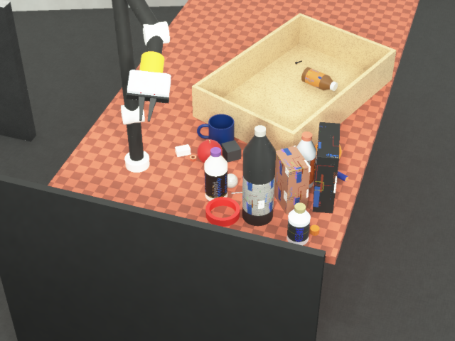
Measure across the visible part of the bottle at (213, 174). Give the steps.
Real size ≈ 6.2 cm
Edges: (205, 174), (227, 174)
Size in the image = 227 − 205 = 22 px
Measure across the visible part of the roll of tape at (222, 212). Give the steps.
Real size ≈ 9.4 cm
Edges: (205, 212), (239, 212)
Size in the image = 239 − 205 = 34 px
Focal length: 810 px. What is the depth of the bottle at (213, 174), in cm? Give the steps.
Distance from the camera = focal length × real size ÷ size in the image = 810 × 6.2 ÷ 22 = 228.3 cm
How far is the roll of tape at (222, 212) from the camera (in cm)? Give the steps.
Distance from the camera = focal length × real size ÷ size in the image = 810 × 9.4 ÷ 34 = 223.9 cm
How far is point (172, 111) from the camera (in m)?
2.703
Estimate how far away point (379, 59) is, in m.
2.814
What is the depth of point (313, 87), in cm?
280.0
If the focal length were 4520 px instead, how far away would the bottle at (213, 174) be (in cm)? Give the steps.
Distance from the camera = focal length × real size ÷ size in the image = 4520 × 6.2 ÷ 22 = 1273.8 cm
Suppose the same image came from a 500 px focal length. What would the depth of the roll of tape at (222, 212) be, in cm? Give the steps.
Distance from the camera = focal length × real size ÷ size in the image = 500 × 9.4 ÷ 34 = 138.2 cm
